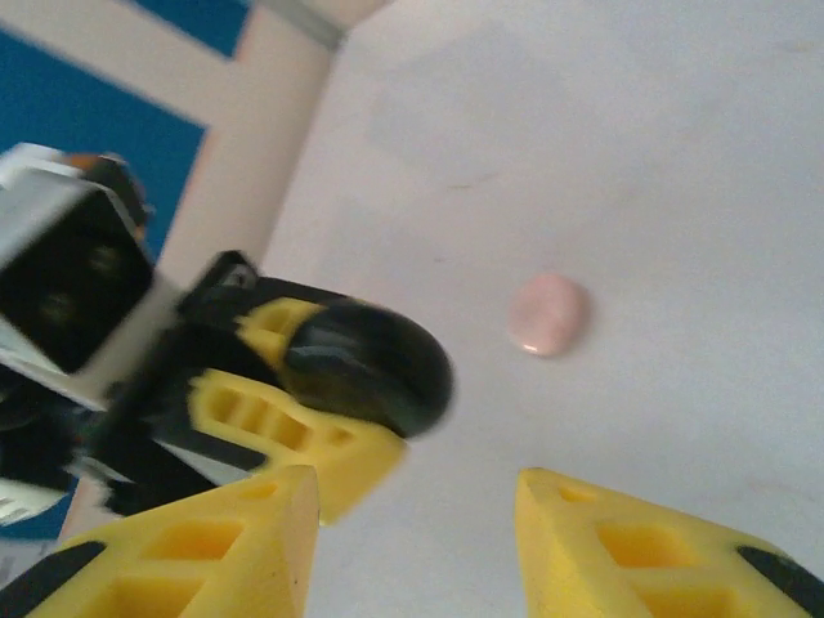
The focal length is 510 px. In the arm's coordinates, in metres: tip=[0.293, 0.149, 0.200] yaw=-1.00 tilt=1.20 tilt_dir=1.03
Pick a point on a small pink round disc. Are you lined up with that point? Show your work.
Small pink round disc: at (547, 314)
Where the gripper would land, going straight down: (763, 550)
Gap right in the picture ~ -0.065 m
Gap up in the picture ~ 0.125 m
Picture right, in the arm's axes = (cos(yaw), sin(yaw)) = (cos(-1.00), sin(-1.00)) = (0.540, -0.841)
Picture up, in the arm's axes = (-sin(yaw), cos(yaw)) = (0.841, 0.540)
Move = gap right * picture right + gap up * picture up = -0.065 * (0.540, -0.841) + 0.125 * (0.841, 0.540) = (0.070, 0.122) m
New position = tip + move = (0.293, 0.149) + (0.070, 0.122) = (0.363, 0.271) m
Length of the move = sqrt(0.070**2 + 0.122**2) = 0.141 m
Lined up (within 0.02 m)? 0.141 >= 0.02, so no
